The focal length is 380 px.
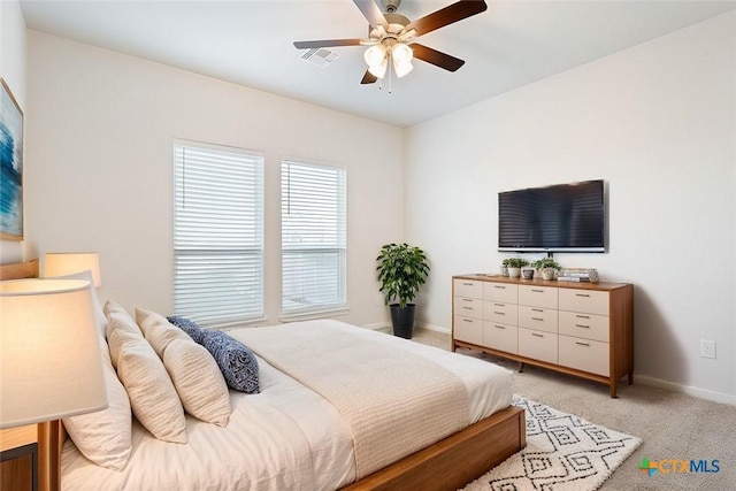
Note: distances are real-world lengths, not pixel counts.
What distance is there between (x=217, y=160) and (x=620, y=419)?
13.5ft

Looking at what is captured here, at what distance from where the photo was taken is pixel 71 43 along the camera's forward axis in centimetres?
318

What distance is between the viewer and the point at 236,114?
4059mm

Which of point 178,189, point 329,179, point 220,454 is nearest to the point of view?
point 220,454

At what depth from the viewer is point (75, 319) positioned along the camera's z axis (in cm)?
85

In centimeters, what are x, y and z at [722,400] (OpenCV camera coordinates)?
(264, 115, 283)

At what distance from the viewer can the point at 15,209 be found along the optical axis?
7.54ft

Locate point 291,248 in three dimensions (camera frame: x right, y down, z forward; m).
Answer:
(-0.90, 0.04, 4.47)

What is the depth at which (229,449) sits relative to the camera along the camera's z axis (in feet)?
4.25

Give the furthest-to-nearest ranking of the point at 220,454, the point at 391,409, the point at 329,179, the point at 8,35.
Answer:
the point at 329,179 → the point at 8,35 → the point at 391,409 → the point at 220,454

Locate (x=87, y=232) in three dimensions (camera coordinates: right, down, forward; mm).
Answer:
(-2399, -108, 3264)

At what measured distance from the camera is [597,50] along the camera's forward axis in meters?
3.32

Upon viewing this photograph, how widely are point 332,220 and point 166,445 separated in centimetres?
374

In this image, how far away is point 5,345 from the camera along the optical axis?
77 cm

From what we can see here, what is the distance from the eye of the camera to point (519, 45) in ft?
10.6

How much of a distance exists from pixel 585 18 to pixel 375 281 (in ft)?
11.7

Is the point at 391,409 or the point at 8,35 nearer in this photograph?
the point at 391,409

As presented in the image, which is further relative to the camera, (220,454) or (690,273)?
(690,273)

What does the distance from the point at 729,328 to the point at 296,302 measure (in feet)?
12.8

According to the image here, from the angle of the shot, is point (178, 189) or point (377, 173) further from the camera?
point (377, 173)

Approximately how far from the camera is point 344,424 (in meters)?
1.50

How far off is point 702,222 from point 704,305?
638 millimetres

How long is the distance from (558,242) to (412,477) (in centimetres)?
295
